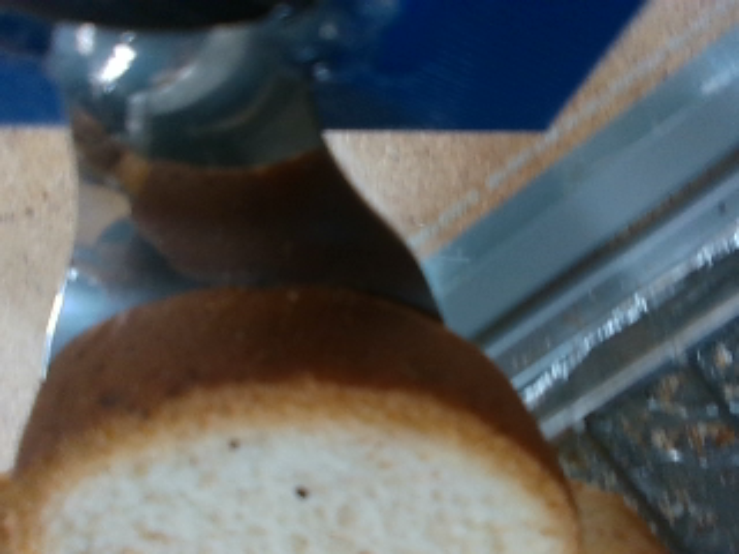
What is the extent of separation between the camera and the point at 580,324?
0.154 meters

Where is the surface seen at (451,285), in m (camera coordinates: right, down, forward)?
(0.017, 0.003, 0.171)

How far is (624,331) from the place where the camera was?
0.153 meters

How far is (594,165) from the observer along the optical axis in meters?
0.166

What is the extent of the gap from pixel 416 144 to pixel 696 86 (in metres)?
0.095

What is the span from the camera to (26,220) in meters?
0.253

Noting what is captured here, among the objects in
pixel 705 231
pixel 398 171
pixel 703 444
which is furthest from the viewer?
pixel 398 171

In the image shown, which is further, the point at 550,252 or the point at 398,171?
the point at 398,171

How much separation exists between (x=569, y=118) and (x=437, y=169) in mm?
45

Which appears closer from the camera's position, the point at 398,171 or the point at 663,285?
the point at 663,285

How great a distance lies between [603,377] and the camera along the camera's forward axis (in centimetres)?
16.1

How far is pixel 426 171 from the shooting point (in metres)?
0.236

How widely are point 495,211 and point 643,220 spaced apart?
0.033m

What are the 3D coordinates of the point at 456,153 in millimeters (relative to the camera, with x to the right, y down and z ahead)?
(25, -40, 234)

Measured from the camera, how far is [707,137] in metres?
0.158

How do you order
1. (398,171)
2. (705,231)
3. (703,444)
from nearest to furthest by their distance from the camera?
(705,231)
(703,444)
(398,171)

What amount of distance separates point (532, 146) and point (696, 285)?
0.094 metres

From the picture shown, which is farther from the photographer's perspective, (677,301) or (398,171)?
(398,171)

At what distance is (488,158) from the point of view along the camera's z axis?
0.764ft

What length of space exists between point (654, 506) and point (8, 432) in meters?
0.226

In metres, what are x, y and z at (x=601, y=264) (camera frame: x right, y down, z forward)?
(0.049, -0.002, 0.157)

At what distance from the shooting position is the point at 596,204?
16.3 cm

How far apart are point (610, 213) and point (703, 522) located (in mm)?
80
